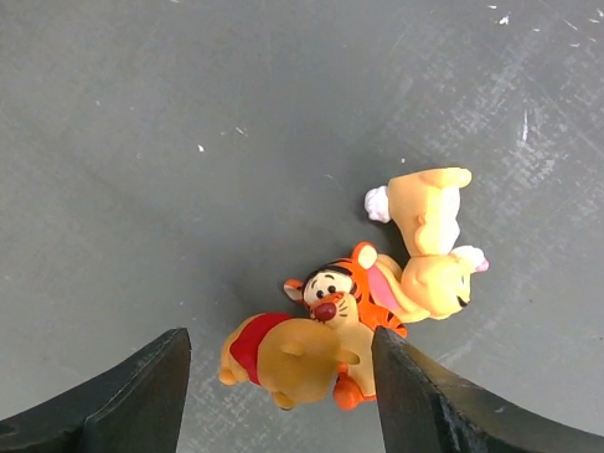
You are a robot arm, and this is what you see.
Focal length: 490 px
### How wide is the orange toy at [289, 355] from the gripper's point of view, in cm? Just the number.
2.5

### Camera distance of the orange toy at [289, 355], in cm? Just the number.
13.8

